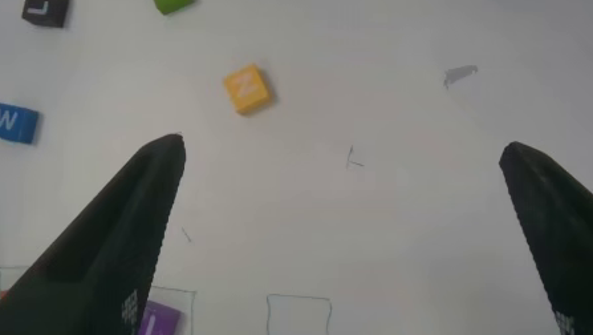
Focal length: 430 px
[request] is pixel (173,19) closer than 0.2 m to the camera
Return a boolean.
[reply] false
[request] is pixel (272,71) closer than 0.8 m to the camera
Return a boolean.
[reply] true
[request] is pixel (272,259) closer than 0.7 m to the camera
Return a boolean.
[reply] true
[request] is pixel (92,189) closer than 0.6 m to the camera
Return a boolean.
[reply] true
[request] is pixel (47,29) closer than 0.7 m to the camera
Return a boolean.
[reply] true
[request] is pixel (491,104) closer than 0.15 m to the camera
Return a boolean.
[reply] false
